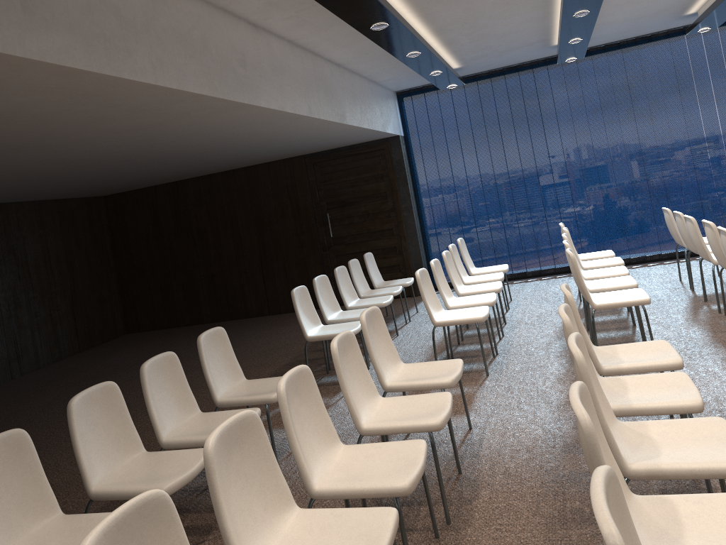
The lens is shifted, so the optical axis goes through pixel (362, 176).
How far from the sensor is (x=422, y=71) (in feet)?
23.4

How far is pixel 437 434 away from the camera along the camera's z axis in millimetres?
4067

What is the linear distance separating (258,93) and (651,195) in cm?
621

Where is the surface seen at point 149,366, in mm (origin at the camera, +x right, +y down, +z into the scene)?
(-1238, 1100, 3600)

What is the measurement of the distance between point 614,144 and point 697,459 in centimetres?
714

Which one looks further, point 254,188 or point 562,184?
point 254,188

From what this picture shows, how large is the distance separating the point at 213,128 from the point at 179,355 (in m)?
3.99

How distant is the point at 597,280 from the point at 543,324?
90 cm

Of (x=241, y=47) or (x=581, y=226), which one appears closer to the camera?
(x=241, y=47)

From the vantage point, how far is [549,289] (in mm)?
8147

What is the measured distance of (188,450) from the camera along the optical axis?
323 centimetres

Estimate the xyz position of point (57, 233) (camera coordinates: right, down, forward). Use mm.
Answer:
(-4829, 905, 9807)

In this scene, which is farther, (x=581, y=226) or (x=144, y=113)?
(x=581, y=226)

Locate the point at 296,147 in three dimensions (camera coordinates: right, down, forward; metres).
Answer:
(-0.91, -0.40, 8.54)

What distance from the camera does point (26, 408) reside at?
6.79 metres

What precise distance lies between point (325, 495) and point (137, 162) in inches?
209

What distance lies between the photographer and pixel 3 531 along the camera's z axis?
2506mm

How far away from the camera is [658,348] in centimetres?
356

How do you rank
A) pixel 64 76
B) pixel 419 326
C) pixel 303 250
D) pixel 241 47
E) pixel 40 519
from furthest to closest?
pixel 303 250 → pixel 419 326 → pixel 241 47 → pixel 64 76 → pixel 40 519

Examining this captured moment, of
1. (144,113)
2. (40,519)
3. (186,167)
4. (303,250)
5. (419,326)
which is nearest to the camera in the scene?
(40,519)

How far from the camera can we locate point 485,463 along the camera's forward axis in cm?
353

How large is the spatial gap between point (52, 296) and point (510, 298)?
22.4ft

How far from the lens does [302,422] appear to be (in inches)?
109
